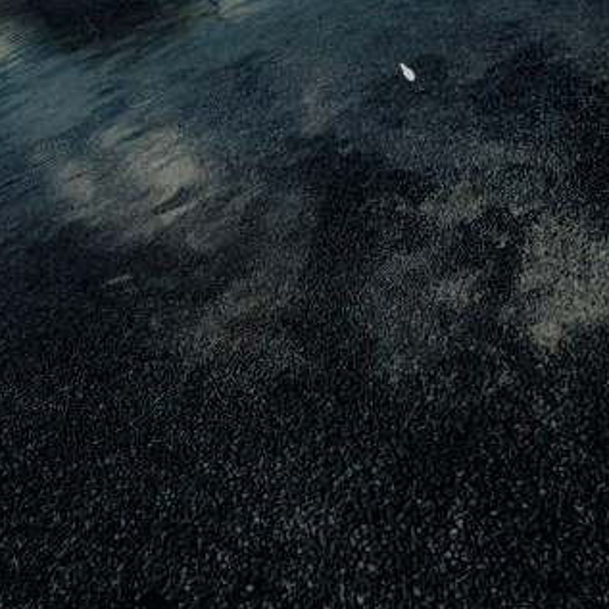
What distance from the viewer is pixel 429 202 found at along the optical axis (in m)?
1.86

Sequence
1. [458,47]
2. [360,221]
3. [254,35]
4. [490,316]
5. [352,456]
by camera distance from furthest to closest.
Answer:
[254,35] → [458,47] → [360,221] → [490,316] → [352,456]

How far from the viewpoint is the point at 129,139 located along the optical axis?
316 cm

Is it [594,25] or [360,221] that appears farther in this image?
[594,25]

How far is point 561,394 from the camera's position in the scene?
3.96 feet

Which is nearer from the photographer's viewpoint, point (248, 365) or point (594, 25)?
point (248, 365)

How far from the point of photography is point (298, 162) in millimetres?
2363

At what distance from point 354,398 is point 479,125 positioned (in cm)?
118

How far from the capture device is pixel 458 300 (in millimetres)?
1515

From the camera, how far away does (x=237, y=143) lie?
269 cm

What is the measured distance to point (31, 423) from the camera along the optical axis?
1.83m

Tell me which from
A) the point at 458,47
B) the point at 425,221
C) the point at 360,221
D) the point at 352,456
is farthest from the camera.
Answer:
the point at 458,47

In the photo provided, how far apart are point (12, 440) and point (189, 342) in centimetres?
49

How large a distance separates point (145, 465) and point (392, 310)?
684 millimetres

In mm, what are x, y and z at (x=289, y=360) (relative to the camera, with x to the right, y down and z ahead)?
(-25, 136, 1609)

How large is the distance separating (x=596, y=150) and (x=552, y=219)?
13.6 inches

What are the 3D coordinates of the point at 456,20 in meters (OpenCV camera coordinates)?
(0.75, -1.41, 2.85)

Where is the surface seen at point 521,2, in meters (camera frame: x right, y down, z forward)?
(1.04, -1.46, 2.73)

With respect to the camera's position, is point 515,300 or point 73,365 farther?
point 73,365

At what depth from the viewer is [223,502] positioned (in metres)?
1.38

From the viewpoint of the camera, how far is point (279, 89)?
9.76 feet

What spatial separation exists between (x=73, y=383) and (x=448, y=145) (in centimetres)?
137

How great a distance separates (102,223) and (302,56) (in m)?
1.39
